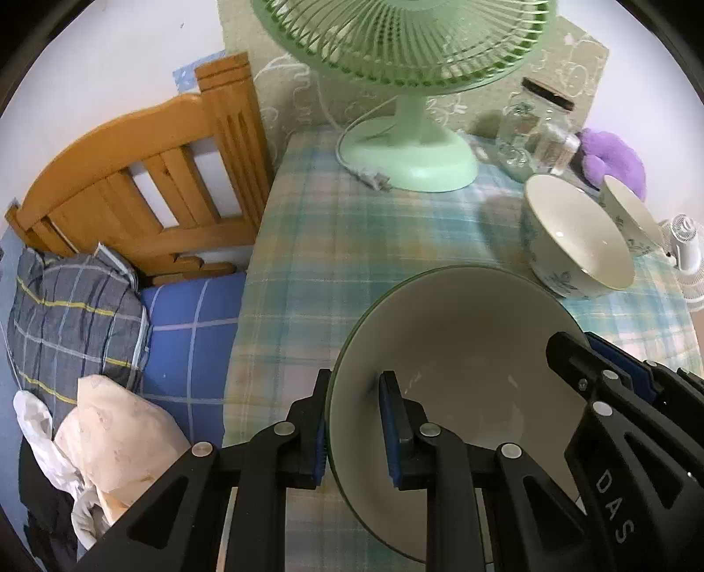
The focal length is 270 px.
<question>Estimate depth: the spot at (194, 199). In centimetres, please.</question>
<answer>Maybe 41.3 centimetres.</answer>
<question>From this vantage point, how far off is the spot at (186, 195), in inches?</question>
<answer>About 15.8 inches.</answer>
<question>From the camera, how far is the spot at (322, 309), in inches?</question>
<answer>Roughly 7.4 inches from the viewpoint.</answer>
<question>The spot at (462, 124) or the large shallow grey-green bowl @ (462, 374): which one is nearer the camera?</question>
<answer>The large shallow grey-green bowl @ (462, 374) is closer to the camera.</answer>
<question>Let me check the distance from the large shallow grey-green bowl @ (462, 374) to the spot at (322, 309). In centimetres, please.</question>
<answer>The distance is about 10.3 centimetres.</answer>
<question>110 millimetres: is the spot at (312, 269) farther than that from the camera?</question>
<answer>Yep</answer>
